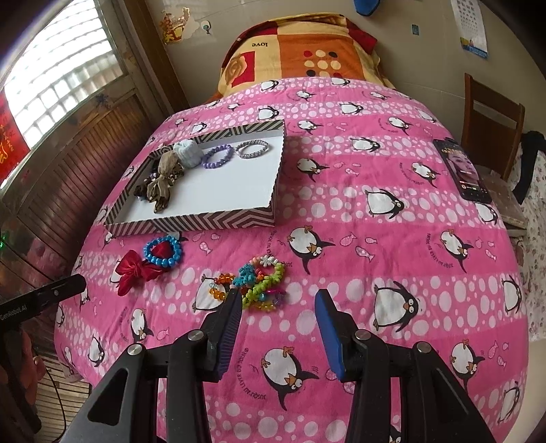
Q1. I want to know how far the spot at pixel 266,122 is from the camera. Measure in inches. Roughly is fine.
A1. 14 inches

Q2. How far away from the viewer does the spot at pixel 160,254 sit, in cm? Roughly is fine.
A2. 26 centimeters

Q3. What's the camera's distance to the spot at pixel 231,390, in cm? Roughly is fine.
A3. 16 centimeters

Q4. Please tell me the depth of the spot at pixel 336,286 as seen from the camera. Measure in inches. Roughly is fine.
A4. 8 inches

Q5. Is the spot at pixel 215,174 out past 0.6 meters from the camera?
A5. no

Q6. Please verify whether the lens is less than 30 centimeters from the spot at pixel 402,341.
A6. yes

